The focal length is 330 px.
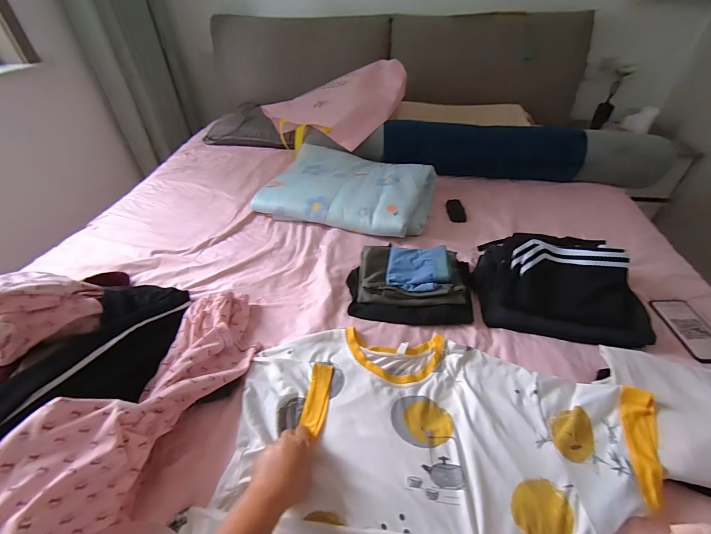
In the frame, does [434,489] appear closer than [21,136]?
Yes

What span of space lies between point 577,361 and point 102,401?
2.678 ft

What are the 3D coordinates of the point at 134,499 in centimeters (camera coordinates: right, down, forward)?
(-33.3, 35.0, 50.0)

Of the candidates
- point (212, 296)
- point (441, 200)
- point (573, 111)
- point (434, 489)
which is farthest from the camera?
point (573, 111)

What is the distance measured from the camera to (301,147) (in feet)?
3.983

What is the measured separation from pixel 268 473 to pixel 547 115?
2.005m

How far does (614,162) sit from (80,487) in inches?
61.55

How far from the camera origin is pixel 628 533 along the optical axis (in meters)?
0.455

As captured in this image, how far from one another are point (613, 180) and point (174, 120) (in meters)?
2.036

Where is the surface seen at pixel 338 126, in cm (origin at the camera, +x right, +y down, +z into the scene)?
(-6.1, -50.4, 119.1)

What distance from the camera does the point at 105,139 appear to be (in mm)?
1516

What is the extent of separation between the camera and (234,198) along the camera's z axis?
3.817ft

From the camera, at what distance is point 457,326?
72.8 cm

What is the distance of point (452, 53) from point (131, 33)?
5.280ft

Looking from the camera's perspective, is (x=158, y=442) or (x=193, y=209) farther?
(x=193, y=209)

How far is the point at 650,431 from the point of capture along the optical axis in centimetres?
51.4

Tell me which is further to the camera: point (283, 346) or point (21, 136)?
point (21, 136)

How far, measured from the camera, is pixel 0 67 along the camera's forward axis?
1.200m

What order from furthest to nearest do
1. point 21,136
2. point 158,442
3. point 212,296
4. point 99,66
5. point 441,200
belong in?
point 99,66
point 21,136
point 441,200
point 212,296
point 158,442

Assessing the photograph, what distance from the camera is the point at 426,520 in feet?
1.517

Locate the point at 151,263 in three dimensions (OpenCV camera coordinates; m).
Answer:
(-0.533, -0.008, 0.865)

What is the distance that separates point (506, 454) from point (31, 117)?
1.841 meters

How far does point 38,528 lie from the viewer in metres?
0.385
